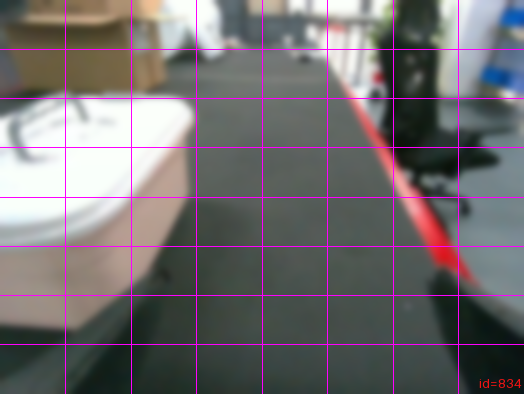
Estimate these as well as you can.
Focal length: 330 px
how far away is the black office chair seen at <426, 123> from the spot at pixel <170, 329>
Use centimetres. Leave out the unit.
154.4
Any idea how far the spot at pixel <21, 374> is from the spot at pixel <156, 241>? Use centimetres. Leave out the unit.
35.7
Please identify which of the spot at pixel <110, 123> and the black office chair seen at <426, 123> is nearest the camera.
spot at pixel <110, 123>
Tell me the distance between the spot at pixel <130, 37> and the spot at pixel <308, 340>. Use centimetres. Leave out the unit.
114.9
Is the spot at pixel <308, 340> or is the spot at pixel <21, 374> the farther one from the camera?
spot at pixel <308, 340>
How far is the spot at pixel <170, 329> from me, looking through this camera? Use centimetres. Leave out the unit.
34.5
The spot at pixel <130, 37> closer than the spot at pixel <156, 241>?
nope
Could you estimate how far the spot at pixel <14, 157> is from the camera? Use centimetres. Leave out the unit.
32.5
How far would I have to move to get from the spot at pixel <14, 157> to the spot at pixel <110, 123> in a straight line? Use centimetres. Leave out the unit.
11.1
